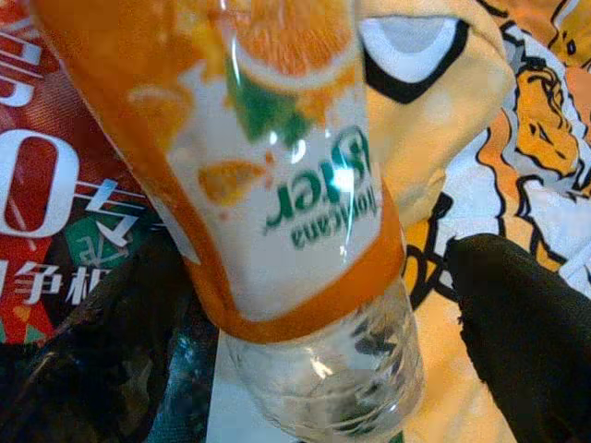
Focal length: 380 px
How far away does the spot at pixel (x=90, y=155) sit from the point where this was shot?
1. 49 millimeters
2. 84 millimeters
2
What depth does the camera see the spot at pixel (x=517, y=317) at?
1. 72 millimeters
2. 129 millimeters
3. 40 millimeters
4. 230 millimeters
1
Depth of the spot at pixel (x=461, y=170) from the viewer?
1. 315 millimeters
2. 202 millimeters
2
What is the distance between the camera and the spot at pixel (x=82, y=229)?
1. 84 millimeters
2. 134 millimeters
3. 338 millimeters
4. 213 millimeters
1
